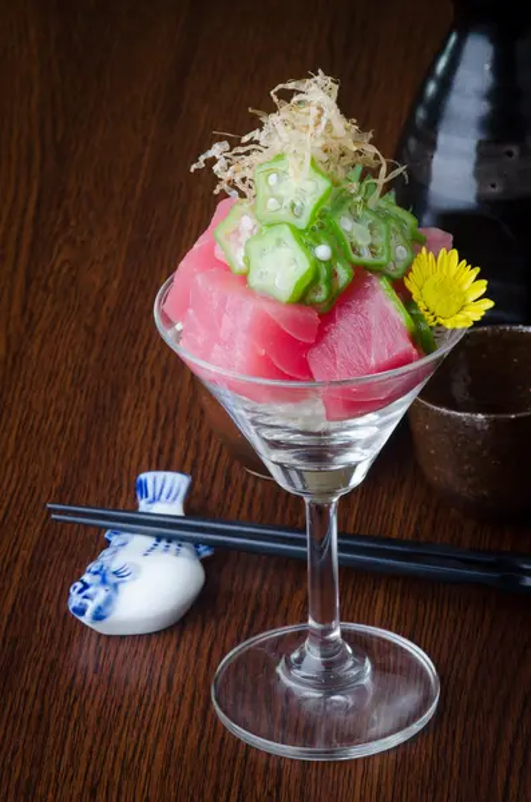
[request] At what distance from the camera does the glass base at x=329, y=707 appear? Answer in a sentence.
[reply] The camera depth at the glass base at x=329, y=707 is 0.680 metres.
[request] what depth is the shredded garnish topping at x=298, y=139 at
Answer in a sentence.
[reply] The shredded garnish topping at x=298, y=139 is at a depth of 0.612 metres.
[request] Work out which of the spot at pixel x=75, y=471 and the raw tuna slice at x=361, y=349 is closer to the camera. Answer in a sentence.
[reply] In the comparison between the spot at pixel x=75, y=471 and the raw tuna slice at x=361, y=349, the closer to the camera is the raw tuna slice at x=361, y=349.
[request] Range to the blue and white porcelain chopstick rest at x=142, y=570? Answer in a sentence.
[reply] The distance from the camera to the blue and white porcelain chopstick rest at x=142, y=570 is 0.702 metres.
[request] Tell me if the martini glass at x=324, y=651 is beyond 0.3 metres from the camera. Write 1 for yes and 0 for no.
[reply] 1
